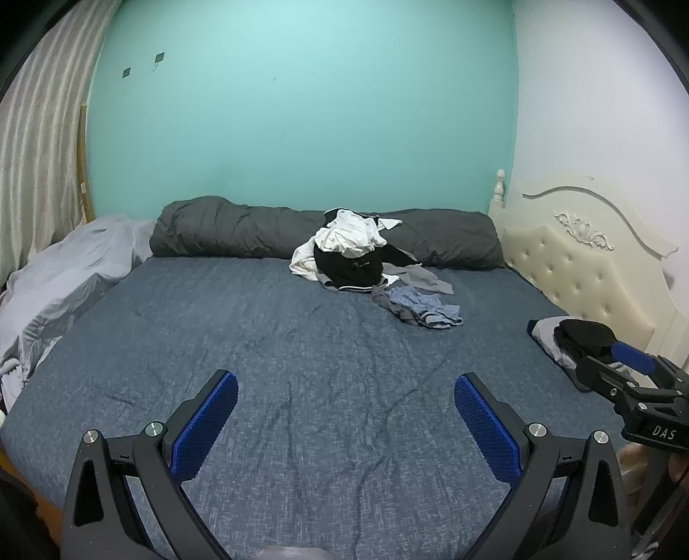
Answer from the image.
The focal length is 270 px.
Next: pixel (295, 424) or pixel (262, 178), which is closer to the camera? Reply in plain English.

Pixel (295, 424) is closest.

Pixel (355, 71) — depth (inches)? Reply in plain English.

It's roughly 25.1 inches from the lens.

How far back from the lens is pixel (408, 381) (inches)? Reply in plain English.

It's 14.4 inches away.

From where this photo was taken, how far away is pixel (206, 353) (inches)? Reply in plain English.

It's roughly 15.0 inches from the lens.

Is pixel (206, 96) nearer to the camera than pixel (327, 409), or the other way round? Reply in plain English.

It's pixel (327, 409).

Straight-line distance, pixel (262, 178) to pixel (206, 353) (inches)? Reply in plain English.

It's about 24.4 inches.

